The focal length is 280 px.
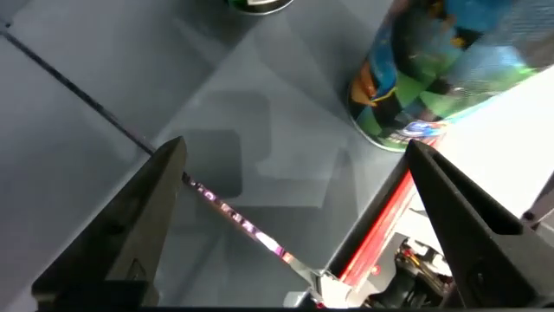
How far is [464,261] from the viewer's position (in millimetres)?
90

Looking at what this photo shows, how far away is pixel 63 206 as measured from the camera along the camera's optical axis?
0.176m

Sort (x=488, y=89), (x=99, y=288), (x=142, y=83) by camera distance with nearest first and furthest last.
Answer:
(x=99, y=288) < (x=488, y=89) < (x=142, y=83)

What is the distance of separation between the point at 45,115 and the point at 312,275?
20.2 cm

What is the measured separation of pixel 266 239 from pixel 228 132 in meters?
0.072

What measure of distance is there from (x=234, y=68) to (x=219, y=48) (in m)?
0.019

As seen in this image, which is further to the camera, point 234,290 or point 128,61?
point 128,61

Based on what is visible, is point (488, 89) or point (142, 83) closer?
point (488, 89)

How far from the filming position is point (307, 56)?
0.656 ft

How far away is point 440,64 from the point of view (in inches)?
4.10

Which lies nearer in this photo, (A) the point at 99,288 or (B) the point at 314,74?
(A) the point at 99,288

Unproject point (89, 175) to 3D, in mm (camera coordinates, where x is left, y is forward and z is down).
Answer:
(119, 181, 8)

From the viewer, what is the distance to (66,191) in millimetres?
178

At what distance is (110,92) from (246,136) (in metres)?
0.099

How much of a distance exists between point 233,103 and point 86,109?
9.9 cm

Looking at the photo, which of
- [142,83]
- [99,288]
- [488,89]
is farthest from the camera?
[142,83]

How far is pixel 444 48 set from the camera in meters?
0.098

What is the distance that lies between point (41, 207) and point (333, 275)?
0.183 m

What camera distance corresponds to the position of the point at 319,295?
0.164m

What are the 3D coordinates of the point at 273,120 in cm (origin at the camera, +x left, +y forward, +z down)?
(0.2, 18.9, -2.8)

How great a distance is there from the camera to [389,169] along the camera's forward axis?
181mm

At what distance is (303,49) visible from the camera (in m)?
0.201

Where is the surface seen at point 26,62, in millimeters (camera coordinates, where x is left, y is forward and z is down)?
(175, 198, -70)
